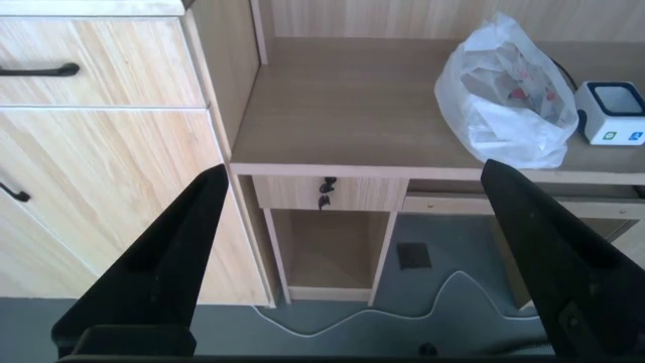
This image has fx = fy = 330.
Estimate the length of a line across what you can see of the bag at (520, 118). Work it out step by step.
True size ≈ 25.0 cm
Edges: (457, 48), (561, 162)
Apparent size = √((561 − 457)² + (162 − 48)²) = 154 px
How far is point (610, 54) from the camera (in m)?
0.732
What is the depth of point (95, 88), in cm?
42.5
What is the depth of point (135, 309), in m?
0.077
